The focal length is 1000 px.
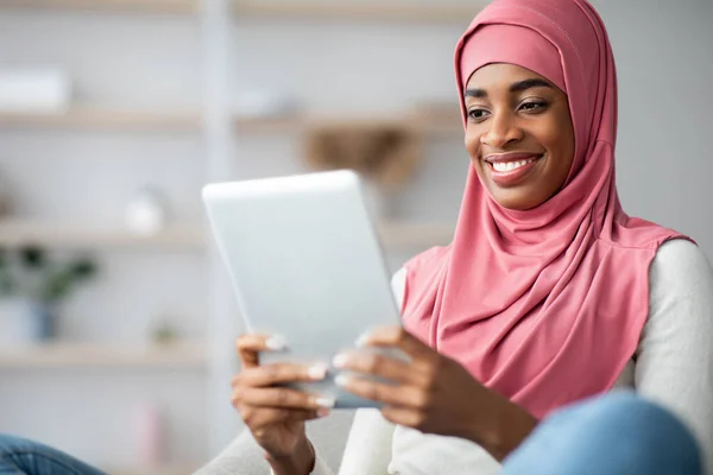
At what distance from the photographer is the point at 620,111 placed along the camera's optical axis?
13.4 ft

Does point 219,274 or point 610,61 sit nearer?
point 610,61

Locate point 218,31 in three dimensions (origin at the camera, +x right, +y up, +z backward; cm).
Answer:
(-51, 76, -370)

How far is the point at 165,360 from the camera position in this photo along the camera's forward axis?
3658 millimetres

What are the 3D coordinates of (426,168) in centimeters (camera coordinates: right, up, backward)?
(28, 28, -396)

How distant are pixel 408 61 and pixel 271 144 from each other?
63 cm

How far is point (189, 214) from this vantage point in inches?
155

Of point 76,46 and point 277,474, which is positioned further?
point 76,46

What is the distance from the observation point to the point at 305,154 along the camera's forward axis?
12.5 ft

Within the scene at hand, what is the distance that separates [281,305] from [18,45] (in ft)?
10.2

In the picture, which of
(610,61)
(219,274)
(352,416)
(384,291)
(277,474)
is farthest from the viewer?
(219,274)

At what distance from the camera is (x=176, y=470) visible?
3701 mm

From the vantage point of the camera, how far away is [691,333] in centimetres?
123

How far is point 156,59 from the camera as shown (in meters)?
3.89

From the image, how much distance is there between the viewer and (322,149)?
378 cm

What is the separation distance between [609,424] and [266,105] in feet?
9.80

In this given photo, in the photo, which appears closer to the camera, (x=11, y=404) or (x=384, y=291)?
(x=384, y=291)

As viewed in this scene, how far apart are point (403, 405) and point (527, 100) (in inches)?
21.6

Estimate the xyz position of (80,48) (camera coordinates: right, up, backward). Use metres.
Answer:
(-1.07, 0.74, -3.88)

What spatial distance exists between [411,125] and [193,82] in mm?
879

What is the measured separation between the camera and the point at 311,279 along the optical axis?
110 cm

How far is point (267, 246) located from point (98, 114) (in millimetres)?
2717

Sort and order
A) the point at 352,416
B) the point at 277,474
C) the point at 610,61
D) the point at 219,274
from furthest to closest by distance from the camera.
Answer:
the point at 219,274 → the point at 352,416 → the point at 610,61 → the point at 277,474
